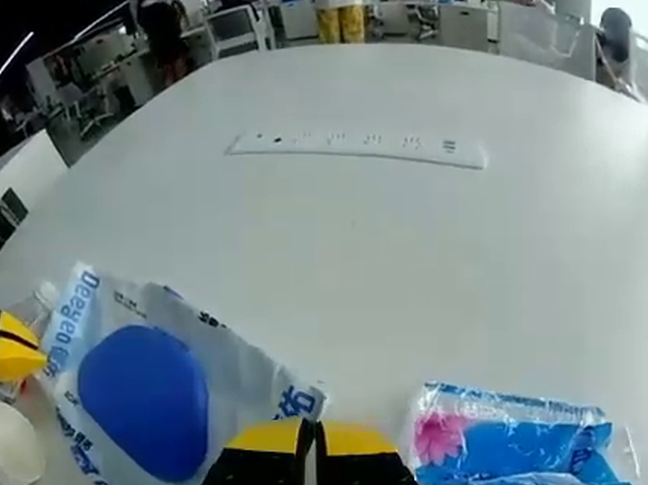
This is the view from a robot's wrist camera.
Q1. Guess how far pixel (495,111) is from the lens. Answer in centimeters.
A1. 38.7

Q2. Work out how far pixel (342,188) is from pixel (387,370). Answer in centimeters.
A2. 17.3

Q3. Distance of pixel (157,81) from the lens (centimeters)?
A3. 317.2

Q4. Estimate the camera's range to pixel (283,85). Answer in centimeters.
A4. 53.8

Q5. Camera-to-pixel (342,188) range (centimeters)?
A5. 29.2

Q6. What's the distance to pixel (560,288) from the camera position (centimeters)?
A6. 18.7

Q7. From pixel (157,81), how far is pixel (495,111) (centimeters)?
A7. 401.5

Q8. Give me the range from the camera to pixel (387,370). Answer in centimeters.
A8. 17.1

